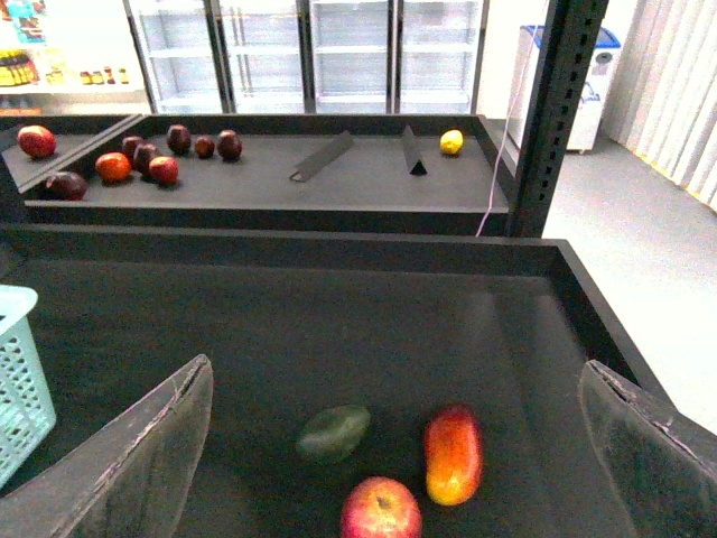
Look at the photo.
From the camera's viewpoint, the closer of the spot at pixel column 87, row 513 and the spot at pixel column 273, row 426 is the spot at pixel column 87, row 513.
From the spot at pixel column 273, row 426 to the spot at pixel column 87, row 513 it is 20.3 inches.
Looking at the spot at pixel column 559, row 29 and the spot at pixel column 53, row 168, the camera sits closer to the spot at pixel column 559, row 29.
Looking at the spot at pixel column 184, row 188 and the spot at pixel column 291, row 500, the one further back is the spot at pixel column 184, row 188.
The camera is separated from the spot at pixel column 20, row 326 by 17.8 inches.
